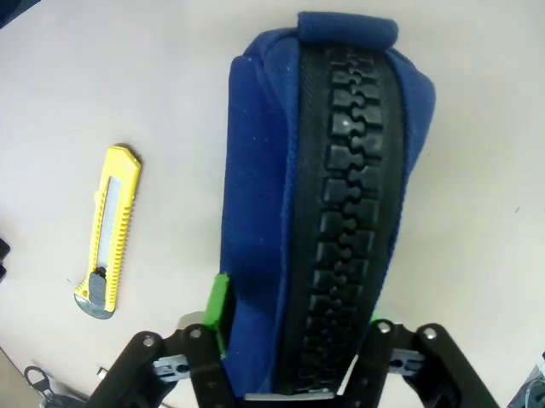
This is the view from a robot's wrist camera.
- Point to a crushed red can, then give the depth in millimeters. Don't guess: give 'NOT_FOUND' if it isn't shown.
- NOT_FOUND
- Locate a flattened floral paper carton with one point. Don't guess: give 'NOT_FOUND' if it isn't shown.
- NOT_FOUND
